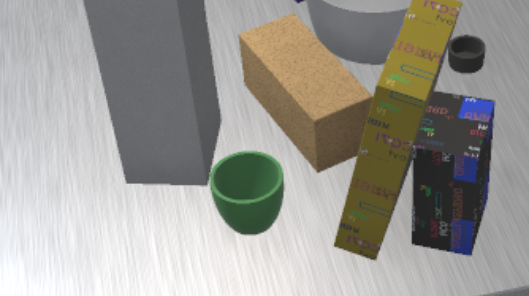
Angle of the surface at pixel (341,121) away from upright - 0 deg
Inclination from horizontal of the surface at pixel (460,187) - 90 deg
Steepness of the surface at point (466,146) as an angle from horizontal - 0 deg
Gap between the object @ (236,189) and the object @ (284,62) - 0.050 metres
